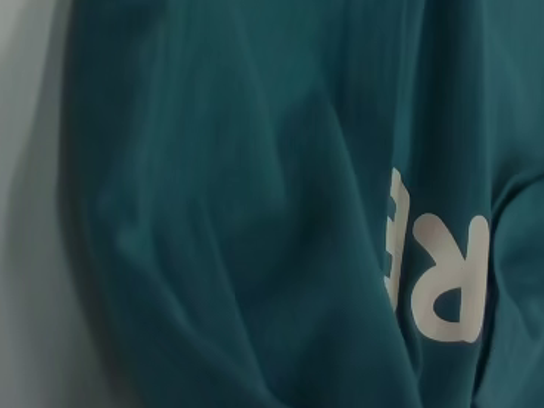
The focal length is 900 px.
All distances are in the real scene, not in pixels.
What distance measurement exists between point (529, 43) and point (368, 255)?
29.9 cm

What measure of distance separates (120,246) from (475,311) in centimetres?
20.2

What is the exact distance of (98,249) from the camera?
0.626ft

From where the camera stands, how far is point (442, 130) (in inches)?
14.25

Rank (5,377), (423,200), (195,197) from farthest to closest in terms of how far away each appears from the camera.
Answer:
(423,200), (195,197), (5,377)

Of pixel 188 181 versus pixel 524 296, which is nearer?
pixel 188 181

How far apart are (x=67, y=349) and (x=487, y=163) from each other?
21.9 centimetres

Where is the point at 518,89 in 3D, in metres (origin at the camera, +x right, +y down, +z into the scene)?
(0.131, -0.061, 0.488)

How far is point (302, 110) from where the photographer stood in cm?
27.4

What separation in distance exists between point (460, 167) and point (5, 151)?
21.8 centimetres

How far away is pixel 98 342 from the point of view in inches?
8.20

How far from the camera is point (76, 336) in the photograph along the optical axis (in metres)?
0.20

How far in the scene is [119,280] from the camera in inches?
7.75

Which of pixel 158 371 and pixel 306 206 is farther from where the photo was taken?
pixel 306 206

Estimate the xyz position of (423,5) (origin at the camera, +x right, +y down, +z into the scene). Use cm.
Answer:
(5.9, -7.8, 35.7)

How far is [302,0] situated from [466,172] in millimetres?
119

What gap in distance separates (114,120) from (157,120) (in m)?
0.01

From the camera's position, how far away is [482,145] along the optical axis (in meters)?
0.37

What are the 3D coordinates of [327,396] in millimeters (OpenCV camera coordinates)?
(14, 50, 235)

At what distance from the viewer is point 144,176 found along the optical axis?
20.4 centimetres

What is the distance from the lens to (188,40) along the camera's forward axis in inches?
8.30

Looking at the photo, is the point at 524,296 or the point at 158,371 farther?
the point at 524,296

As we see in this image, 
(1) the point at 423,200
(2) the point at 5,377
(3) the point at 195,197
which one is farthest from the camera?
(1) the point at 423,200
